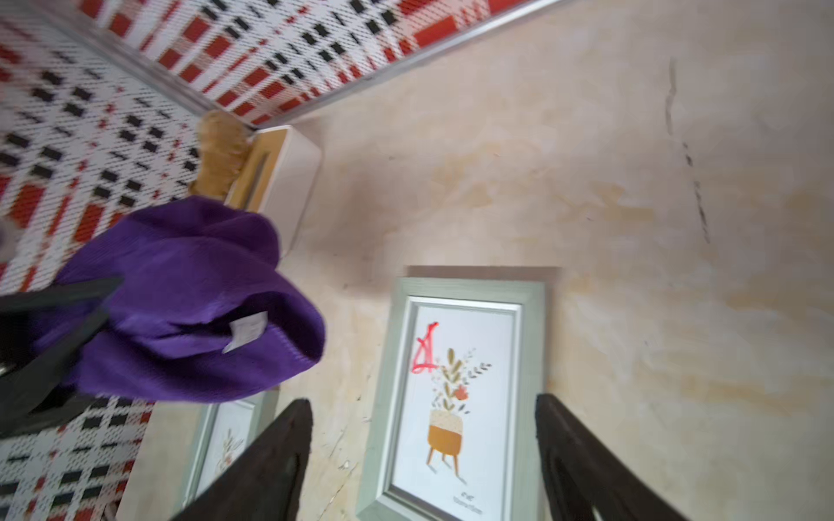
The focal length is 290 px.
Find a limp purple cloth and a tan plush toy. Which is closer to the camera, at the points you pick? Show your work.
Limp purple cloth: pixel (192, 252), depth ≈ 17.9 cm
Tan plush toy: pixel (224, 134), depth ≈ 44.7 cm
Compare the depths: 17.9 < 44.7
Closer to the camera: limp purple cloth
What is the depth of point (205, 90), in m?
0.61
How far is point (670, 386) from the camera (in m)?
0.18
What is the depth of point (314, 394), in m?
0.34
